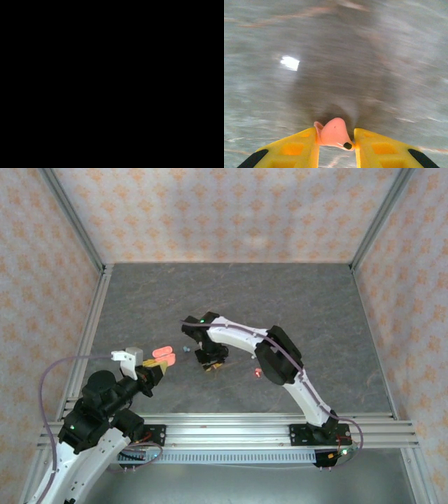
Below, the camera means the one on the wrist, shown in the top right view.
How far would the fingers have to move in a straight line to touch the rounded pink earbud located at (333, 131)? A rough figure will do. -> 2 cm
